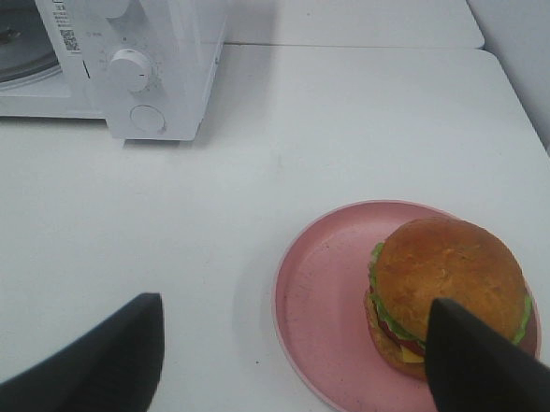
The distance from the fingertips to the burger at pixel (447, 284) is 18 centimeters.
The off-center distance of the round pink plate at pixel (327, 308) from the gripper centerline is 3 centimeters to the right.
From the viewpoint of this photo, the round pink plate at pixel (327, 308) is 39 centimeters away.
